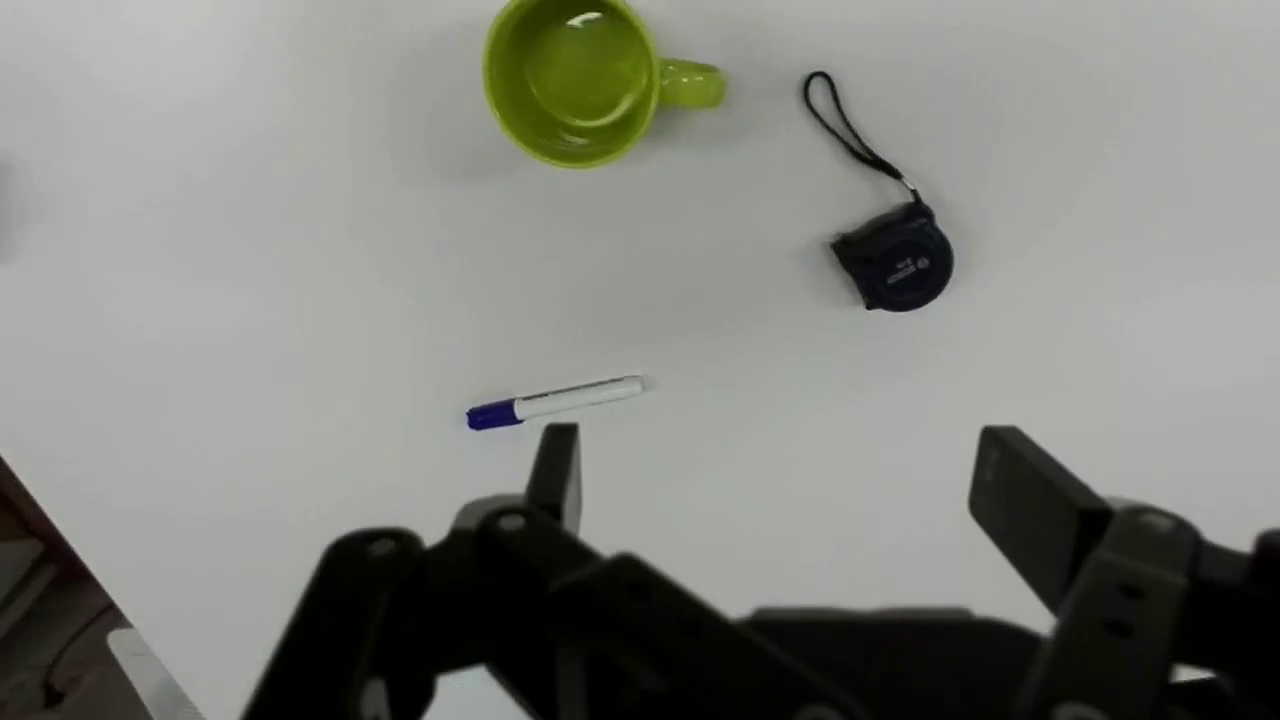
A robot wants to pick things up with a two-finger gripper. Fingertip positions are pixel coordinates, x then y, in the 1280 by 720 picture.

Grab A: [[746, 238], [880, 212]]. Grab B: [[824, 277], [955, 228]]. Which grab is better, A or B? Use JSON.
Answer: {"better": "B", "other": "finger_hits_object"}

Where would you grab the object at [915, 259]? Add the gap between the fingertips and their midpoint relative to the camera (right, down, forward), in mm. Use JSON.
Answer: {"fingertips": [[816, 256], [940, 195]], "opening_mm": 83, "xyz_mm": [146, -87, 465]}

